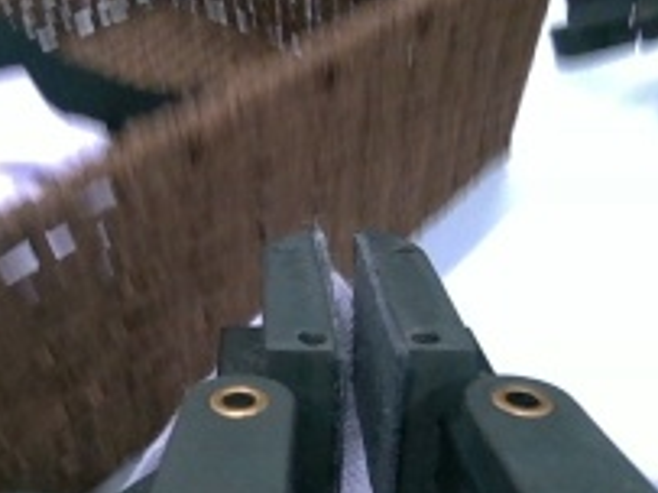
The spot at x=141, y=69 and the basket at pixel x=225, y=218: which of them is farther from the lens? The spot at x=141, y=69
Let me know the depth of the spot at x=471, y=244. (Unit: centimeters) Around 33.1 cm
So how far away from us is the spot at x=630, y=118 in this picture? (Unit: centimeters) Around 42.1 cm
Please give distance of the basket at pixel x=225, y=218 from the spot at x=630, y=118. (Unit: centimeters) Around 30.9 cm
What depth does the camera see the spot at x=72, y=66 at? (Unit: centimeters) Around 33.9 cm
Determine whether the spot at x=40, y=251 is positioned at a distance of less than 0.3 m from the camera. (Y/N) Y
